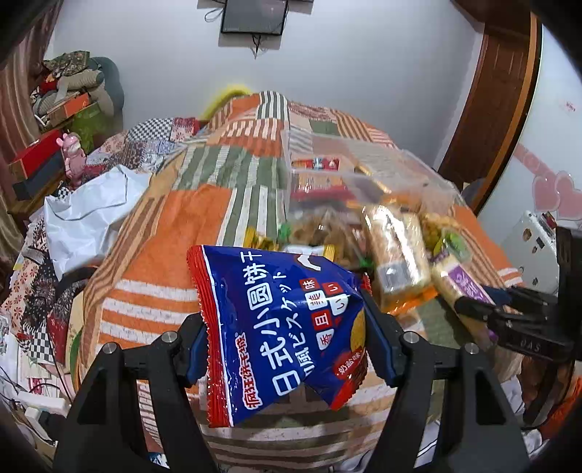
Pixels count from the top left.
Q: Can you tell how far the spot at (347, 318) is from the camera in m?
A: 0.086 m
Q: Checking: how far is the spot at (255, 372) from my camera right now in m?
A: 0.069 m
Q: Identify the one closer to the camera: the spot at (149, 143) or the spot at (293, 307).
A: the spot at (293, 307)
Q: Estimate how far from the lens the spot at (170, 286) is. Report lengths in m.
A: 0.191 m
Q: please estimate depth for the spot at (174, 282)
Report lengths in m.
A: 0.194 m
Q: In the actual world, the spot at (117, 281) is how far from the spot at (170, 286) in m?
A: 0.068 m
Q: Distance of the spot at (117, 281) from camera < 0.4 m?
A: yes
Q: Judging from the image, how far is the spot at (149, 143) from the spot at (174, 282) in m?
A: 0.873 m
